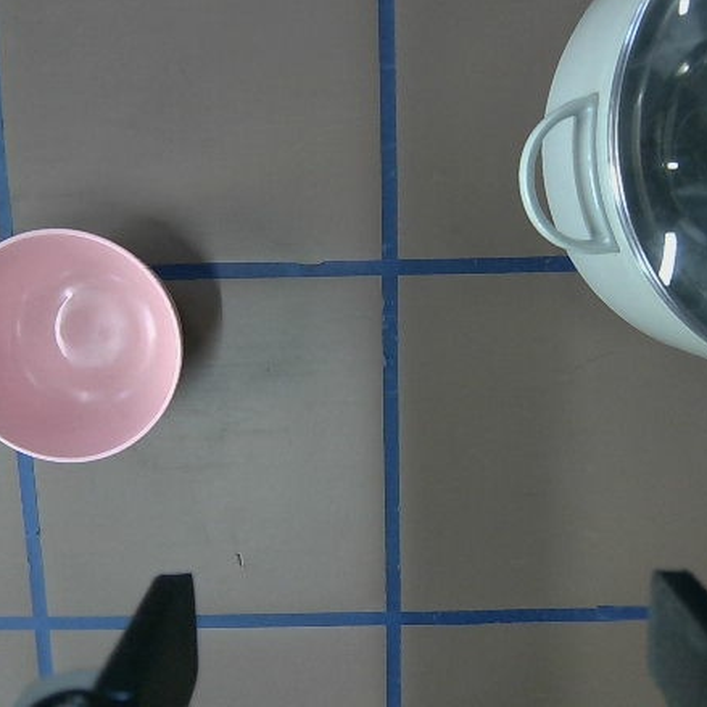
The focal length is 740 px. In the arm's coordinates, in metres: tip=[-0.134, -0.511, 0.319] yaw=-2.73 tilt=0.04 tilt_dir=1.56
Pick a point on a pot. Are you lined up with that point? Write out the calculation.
Pot: at (701, 139)
Going straight down, the gripper lands at: (387, 342)
Gap right in the picture ~ 0.170 m
Gap up in the picture ~ 0.120 m
Picture right, in the arm's axes = (cos(yaw), sin(yaw)) = (cos(-2.73), sin(-2.73)) = (-0.916, -0.400)
Picture up, in the arm's axes = (-sin(yaw), cos(yaw)) = (0.400, -0.916)
Move = gap right * picture right + gap up * picture up = 0.170 * (-0.916, -0.400) + 0.120 * (0.400, -0.916) = (-0.108, -0.178) m
Target = tip + move = (-0.134, -0.511) + (-0.108, -0.178) = (-0.242, -0.689) m
Distance to move = sqrt((-0.108)**2 + (-0.178)**2) = 0.208 m
Lined up (within 0.02 m)? 0.208 >= 0.02, so no
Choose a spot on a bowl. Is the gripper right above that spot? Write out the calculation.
Bowl: at (63, 345)
Going straight down, the gripper lands at: (387, 342)
Gap right in the picture ~ -0.204 m
Gap up in the picture ~ 0.002 m
Picture right, in the arm's axes = (cos(yaw), sin(yaw)) = (cos(-2.73), sin(-2.73)) = (-0.916, -0.400)
Picture up, in the arm's axes = (-sin(yaw), cos(yaw)) = (0.400, -0.916)
Move = gap right * picture right + gap up * picture up = -0.204 * (-0.916, -0.400) + 0.002 * (0.400, -0.916) = (0.188, 0.080) m
Target = tip + move = (-0.134, -0.511) + (0.188, 0.080) = (0.054, -0.431) m
Distance to move = sqrt(0.188**2 + 0.080**2) = 0.204 m
Lined up (within 0.02 m)? 0.204 >= 0.02, so no
